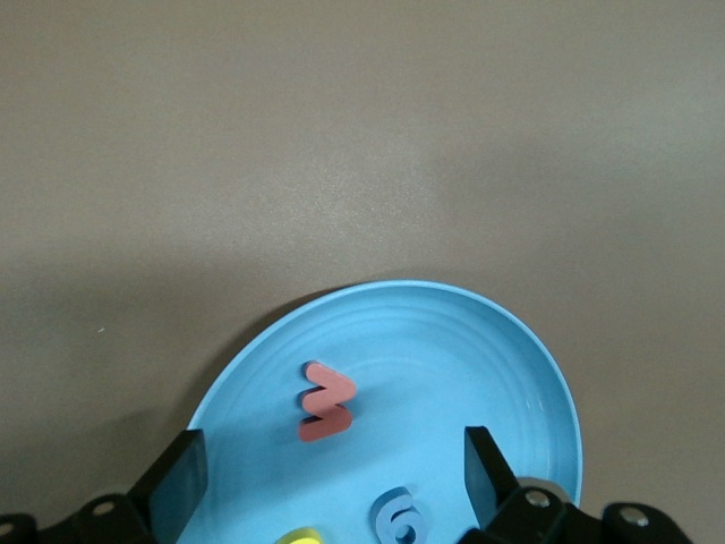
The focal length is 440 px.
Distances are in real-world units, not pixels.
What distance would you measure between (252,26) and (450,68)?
0.099 m

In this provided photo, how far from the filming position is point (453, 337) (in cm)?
21.9

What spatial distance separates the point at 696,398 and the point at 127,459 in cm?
32.7

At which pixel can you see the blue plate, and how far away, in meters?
(497, 363), 0.225 meters

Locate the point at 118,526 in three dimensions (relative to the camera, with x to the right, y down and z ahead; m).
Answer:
(-0.055, 0.056, 0.096)

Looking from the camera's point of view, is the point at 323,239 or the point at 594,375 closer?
the point at 323,239

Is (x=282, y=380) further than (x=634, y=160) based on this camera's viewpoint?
No

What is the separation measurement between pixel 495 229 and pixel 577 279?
2.37 inches

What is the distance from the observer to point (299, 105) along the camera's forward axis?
0.671 feet

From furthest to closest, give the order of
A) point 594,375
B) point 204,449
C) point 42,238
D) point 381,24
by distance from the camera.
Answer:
point 594,375 > point 381,24 > point 42,238 > point 204,449

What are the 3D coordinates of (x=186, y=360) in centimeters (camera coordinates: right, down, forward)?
(-7.9, 3.9, 19.4)

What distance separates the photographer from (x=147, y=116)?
0.187 metres

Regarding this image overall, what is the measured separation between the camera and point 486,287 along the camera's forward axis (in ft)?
0.768

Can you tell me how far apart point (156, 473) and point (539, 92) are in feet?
0.817

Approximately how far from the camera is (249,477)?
0.197 meters

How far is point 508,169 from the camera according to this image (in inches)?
9.28

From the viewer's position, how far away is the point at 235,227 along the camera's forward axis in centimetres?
19.8

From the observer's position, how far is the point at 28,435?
0.178 meters
